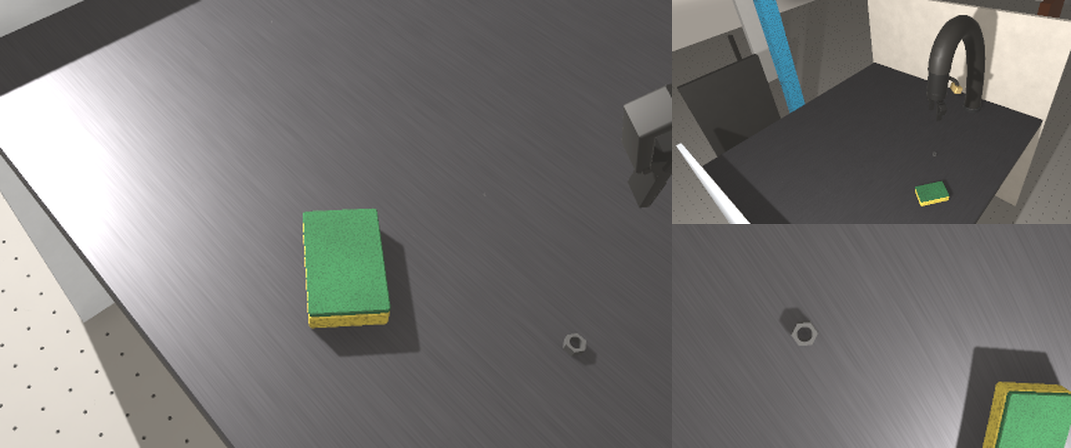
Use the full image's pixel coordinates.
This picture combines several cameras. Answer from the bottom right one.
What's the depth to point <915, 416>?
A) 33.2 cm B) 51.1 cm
A
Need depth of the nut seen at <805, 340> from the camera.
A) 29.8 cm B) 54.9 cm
A
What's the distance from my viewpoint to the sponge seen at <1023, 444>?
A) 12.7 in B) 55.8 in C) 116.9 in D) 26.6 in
A
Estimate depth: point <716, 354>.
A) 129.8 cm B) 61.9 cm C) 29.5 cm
C
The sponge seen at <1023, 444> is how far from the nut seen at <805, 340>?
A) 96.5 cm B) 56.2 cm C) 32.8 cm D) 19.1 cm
D
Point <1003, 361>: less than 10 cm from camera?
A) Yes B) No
B
